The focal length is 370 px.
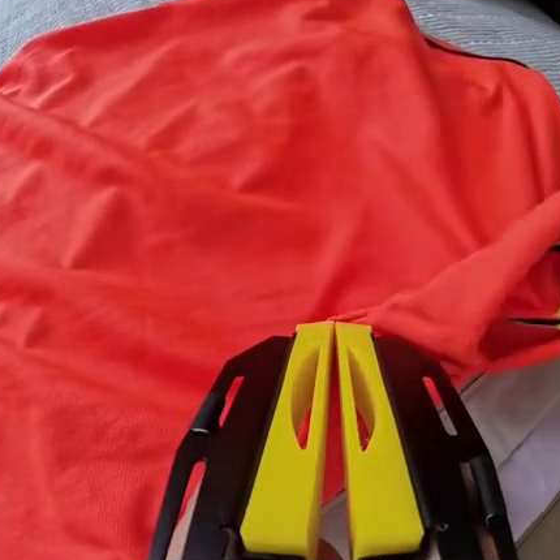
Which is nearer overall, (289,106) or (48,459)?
(48,459)

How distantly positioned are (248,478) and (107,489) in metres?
0.12

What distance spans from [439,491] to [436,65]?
31.3 cm

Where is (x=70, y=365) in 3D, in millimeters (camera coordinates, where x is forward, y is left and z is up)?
(172, 109, -41)

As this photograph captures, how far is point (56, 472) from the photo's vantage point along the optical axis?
14.5 cm

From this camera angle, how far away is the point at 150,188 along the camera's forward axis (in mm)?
221

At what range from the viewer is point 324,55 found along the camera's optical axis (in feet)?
0.86

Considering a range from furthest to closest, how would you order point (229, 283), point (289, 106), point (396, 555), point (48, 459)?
point (289, 106) > point (229, 283) > point (48, 459) > point (396, 555)

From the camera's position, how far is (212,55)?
0.967 feet

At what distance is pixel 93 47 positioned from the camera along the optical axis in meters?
0.31

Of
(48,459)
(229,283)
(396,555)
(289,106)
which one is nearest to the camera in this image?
(396,555)

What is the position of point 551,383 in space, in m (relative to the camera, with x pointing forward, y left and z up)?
(0.183, -0.170, -0.064)

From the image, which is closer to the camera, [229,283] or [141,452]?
[141,452]

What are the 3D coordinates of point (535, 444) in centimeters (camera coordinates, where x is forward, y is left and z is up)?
(16.9, -15.0, -9.7)

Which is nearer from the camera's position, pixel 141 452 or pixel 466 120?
pixel 141 452

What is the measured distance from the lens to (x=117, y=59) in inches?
11.93

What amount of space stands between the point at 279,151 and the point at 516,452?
0.790ft

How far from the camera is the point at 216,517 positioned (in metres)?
0.06

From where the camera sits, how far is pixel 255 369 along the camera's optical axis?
0.333 feet

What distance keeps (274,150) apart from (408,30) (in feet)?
0.58

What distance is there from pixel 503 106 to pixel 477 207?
119 millimetres

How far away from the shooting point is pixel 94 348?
177 millimetres

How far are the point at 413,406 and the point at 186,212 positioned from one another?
17.5cm
